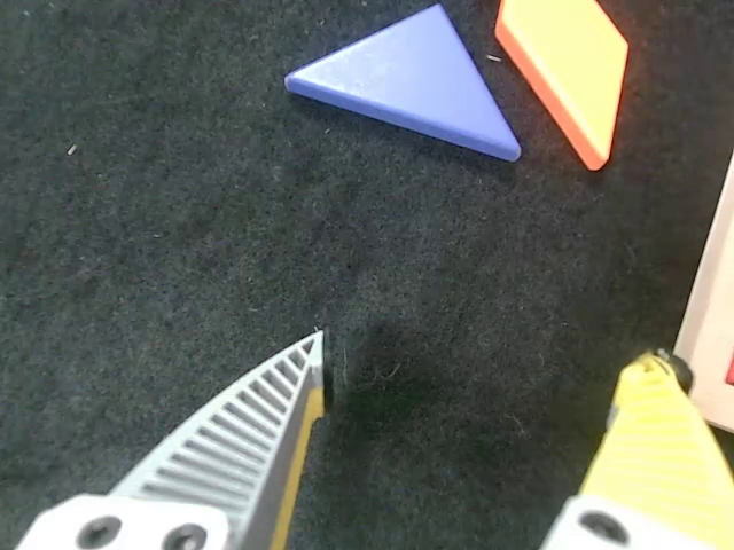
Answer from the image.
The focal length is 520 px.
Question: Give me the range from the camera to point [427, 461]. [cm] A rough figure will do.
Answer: 13 cm

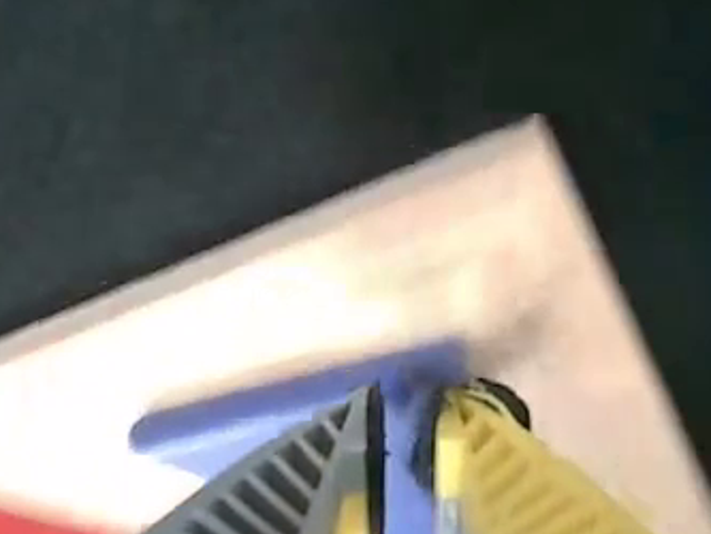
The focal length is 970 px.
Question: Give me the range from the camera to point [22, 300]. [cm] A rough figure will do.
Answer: 12 cm

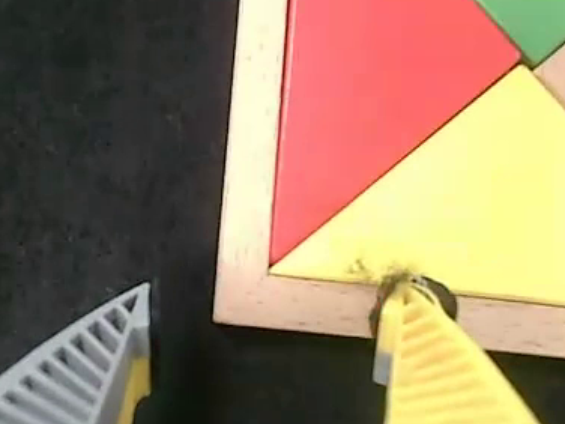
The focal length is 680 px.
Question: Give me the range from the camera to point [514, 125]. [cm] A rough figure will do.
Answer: 15 cm

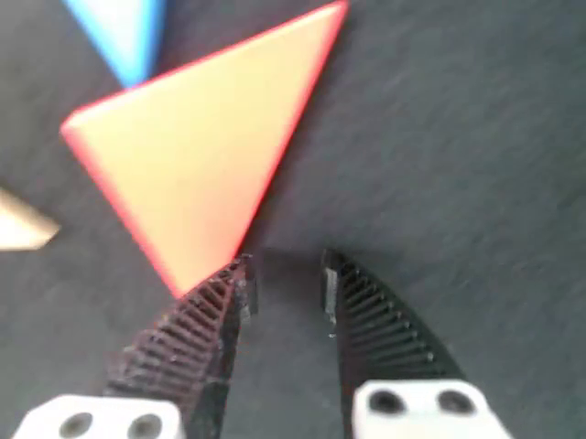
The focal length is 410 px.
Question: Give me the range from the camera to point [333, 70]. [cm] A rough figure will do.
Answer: 10 cm

